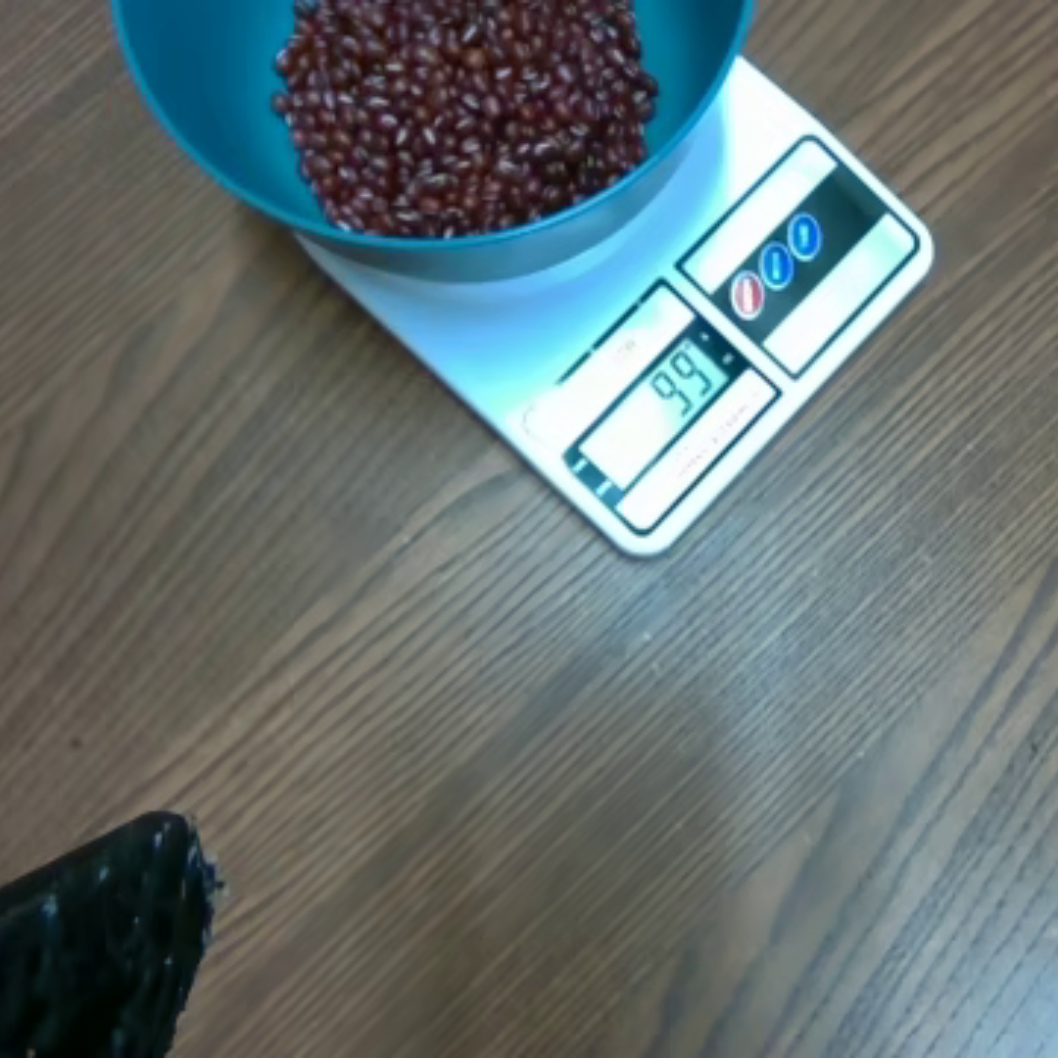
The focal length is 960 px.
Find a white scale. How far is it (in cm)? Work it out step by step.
Position in the image: (642, 357)
Endpoints: (476, 409), (779, 89)
Span in pixels = √((779 - 476)² + (409 - 89)²) = 441 px
True span ≈ 15.1 cm
Distance from the camera = focal length × true span / span in pixels = 960 × 15.1 / 441 = 32.9 cm
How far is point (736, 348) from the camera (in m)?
0.317
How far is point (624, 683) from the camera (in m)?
0.316
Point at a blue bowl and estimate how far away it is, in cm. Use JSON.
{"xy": [204, 45], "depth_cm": 26.8}
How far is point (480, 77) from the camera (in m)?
0.291
